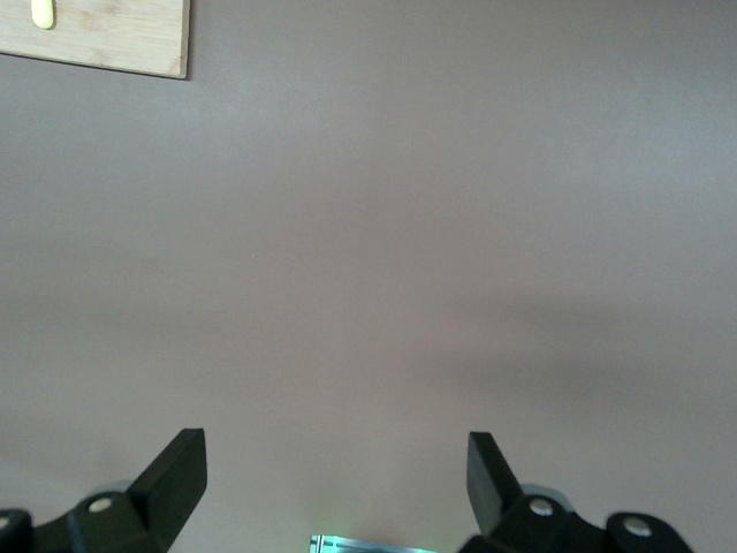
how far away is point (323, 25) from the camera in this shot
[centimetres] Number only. 51.4
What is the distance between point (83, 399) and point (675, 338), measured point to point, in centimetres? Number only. 82.0
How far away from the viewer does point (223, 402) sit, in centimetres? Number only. 62.8
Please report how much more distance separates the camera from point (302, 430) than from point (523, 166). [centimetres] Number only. 9.3
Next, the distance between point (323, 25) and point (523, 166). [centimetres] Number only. 28.8
